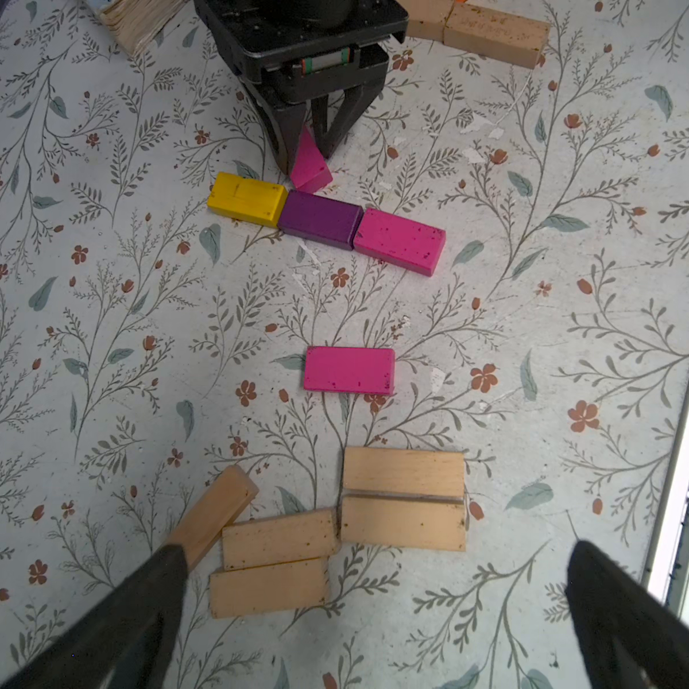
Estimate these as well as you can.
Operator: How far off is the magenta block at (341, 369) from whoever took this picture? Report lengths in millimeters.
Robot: Approximately 258 millimeters.
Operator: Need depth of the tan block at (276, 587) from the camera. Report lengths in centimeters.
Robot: Its depth is about 23.9 centimeters.
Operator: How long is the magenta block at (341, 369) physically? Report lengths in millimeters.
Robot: Estimated 60 millimeters.
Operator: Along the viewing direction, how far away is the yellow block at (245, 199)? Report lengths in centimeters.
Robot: Looks like 29.7 centimeters.
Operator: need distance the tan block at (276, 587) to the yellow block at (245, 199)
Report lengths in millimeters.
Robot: Somewhere around 255 millimeters.
